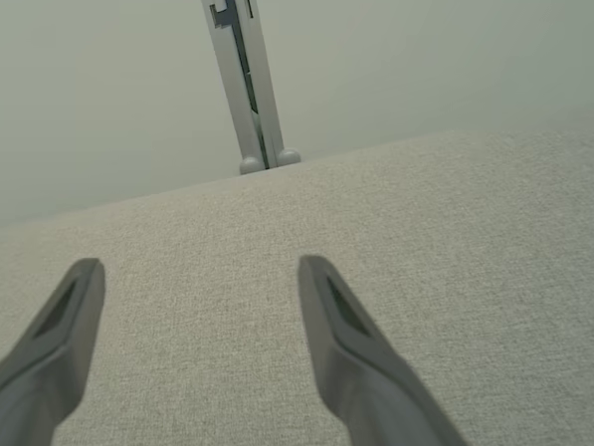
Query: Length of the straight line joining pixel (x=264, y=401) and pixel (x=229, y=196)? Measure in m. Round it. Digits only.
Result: 0.26
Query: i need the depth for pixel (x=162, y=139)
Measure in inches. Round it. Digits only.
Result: 34
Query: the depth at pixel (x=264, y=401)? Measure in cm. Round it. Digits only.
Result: 26
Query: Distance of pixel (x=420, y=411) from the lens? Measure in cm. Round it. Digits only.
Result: 7
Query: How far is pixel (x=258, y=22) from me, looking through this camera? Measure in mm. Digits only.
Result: 795
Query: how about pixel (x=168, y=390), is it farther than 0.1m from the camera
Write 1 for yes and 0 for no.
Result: 1
